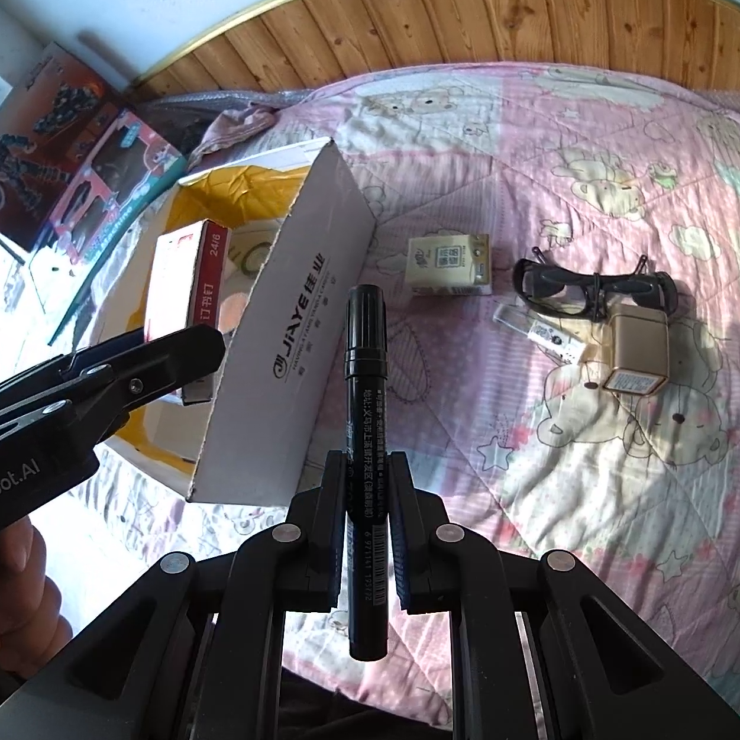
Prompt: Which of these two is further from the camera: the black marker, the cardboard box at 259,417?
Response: The cardboard box.

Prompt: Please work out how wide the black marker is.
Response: 11 mm

